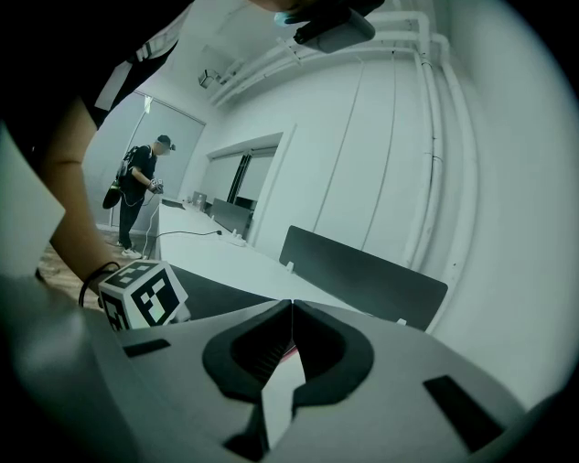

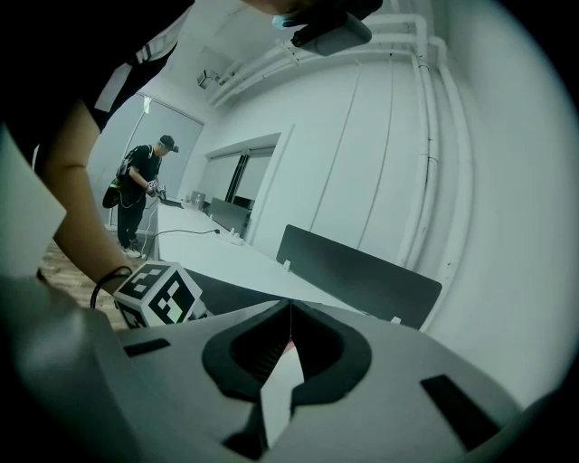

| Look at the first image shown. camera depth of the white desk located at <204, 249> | 74 cm |
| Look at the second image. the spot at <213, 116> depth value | 227 cm |
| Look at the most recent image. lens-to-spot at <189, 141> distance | 217 cm |
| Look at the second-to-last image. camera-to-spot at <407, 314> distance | 45 cm |
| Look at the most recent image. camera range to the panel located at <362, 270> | 60 cm |
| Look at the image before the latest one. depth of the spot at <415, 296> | 45 cm |
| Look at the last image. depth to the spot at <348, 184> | 84 cm |
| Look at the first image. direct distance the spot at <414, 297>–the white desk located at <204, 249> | 109 cm |
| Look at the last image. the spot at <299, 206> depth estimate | 101 cm |
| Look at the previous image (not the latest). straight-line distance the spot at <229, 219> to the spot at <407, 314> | 151 cm |
